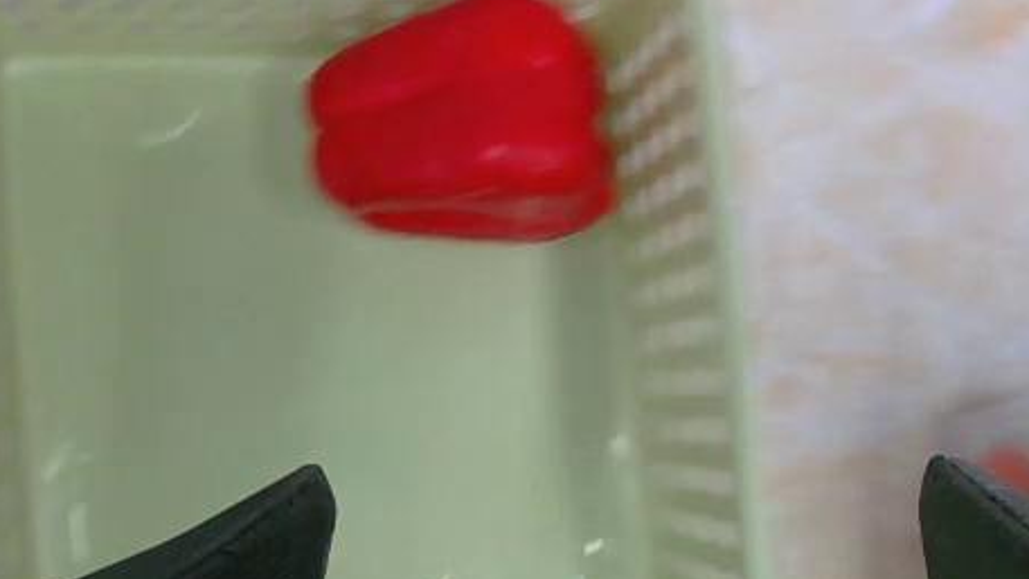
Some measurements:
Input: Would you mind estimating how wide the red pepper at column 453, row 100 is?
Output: For the red pepper at column 453, row 100, the width is 8.2 cm.
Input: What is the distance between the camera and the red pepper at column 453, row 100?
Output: The camera sees the red pepper at column 453, row 100 at a depth of 26.9 cm.
